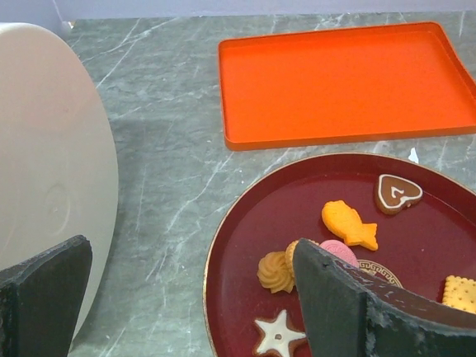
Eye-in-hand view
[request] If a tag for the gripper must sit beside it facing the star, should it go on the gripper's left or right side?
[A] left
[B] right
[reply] [B] right
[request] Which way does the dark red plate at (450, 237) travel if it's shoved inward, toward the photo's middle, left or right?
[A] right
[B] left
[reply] [B] left
